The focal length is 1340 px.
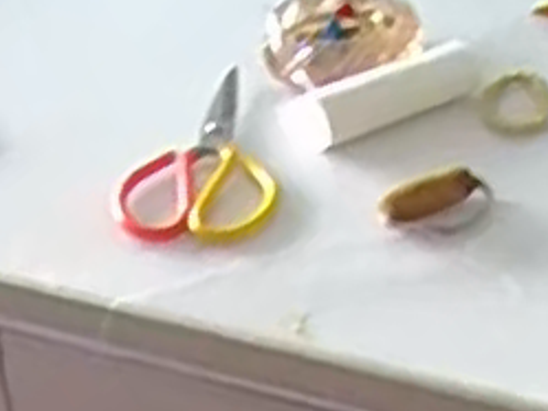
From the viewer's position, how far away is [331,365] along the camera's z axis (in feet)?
2.60

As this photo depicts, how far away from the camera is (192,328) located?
816 mm

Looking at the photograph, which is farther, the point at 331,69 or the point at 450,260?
the point at 331,69

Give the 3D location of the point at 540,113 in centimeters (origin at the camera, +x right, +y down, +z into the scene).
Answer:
(19.4, -6.8, 98.8)

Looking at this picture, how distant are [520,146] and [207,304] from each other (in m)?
0.26

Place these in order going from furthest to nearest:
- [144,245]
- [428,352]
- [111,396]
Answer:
[111,396], [144,245], [428,352]

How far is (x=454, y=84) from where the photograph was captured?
987 mm

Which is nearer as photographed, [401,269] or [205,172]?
[401,269]

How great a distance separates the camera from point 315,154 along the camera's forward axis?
96.3cm

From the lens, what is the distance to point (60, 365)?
96.0cm

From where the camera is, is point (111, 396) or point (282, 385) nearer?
point (282, 385)

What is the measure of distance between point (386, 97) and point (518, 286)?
0.21m

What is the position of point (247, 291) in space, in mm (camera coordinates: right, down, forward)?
(-17, 54, 843)

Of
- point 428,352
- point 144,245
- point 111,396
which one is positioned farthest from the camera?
point 111,396

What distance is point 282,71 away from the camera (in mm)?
1038

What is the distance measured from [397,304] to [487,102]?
0.23 metres

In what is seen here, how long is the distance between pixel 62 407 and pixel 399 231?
0.30 meters

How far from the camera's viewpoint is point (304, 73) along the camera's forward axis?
101.3 centimetres

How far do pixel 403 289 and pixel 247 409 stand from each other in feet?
0.83

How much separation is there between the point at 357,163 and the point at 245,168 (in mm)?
84

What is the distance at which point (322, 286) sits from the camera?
0.84m

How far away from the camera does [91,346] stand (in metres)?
0.94

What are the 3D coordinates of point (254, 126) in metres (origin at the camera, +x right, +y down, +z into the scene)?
(-0.015, -0.059, 0.998)
